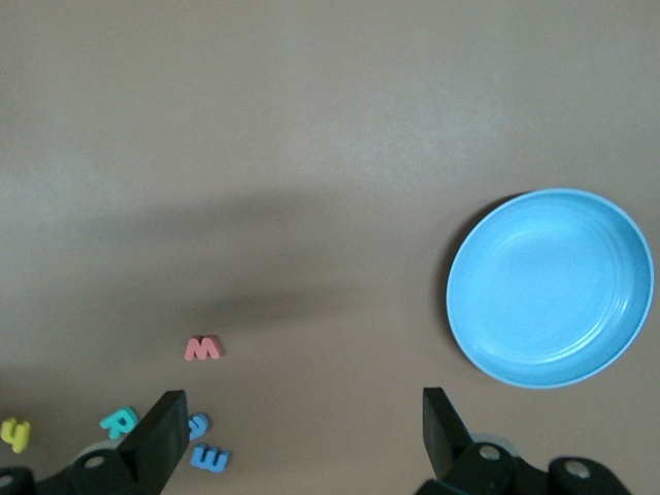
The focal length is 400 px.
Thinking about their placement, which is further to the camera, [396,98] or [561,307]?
[561,307]

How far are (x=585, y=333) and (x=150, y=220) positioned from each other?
45.8 cm

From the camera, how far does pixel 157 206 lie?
39.3 centimetres

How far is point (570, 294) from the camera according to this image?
0.40 metres

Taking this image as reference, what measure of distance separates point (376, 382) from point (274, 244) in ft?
0.60

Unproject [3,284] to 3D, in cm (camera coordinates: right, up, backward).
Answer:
(-33.8, -3.6, -40.7)

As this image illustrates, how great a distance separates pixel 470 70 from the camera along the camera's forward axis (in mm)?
370

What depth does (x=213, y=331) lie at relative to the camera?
1.362ft

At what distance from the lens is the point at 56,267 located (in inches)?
15.89

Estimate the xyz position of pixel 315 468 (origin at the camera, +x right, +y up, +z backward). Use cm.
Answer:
(-1.9, -24.6, -44.4)

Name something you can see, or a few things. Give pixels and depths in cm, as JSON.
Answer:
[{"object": "round sky blue matte plate", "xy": [553, 286], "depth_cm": 40.2}]

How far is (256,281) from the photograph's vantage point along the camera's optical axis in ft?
1.33

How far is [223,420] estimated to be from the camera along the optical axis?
43.4 cm

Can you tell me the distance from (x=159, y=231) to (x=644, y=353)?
0.52 m

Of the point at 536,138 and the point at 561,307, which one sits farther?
the point at 561,307

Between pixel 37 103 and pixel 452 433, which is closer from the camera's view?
pixel 452 433

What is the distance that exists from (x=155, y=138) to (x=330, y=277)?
0.22 meters

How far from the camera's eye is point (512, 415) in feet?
1.42
